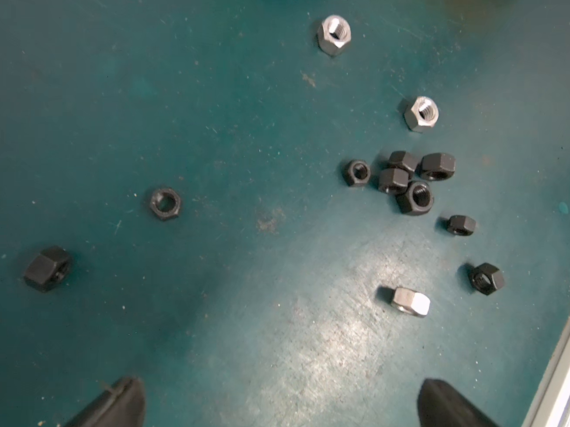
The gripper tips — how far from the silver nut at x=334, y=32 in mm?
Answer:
248 millimetres
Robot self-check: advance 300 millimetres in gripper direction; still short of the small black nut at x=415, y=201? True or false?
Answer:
false
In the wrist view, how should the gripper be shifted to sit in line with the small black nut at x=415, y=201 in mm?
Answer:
107 millimetres to the right; 2 millimetres up
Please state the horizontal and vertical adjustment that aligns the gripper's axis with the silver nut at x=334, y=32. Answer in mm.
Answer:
43 millimetres to the right; 115 millimetres up
